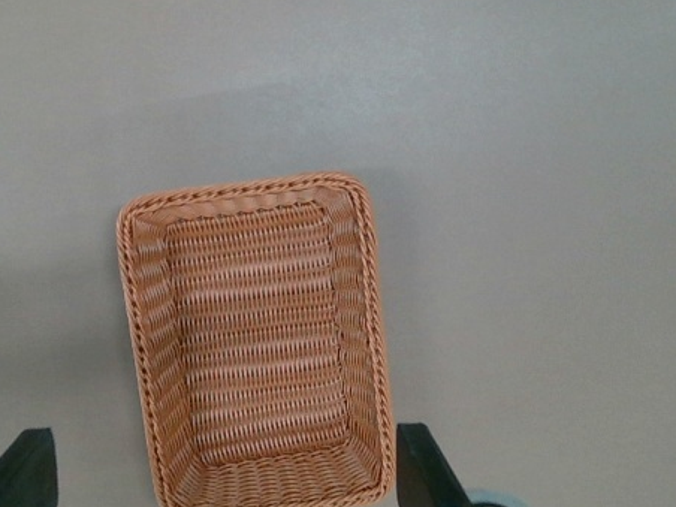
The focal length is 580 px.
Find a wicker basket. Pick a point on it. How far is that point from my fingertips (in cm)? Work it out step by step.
Where the fingertips would meet: pixel (227, 435), depth ≈ 16.4 cm
Wicker basket: pixel (250, 278), depth ≈ 60.6 cm
Ahead = object depth - fingertip depth = 60.6 - 16.4 = 44.2 cm
Right of the fingertips ≈ -0.5 cm
Down from the fingertips ≈ -0.4 cm
Straight-line distance = √(ahead² + right² + down²) = √(44.2² + (-0.5)² + (-0.4)²) = 44.2 cm
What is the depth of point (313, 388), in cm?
62.0
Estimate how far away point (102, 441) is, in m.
0.63
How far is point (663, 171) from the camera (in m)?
0.59
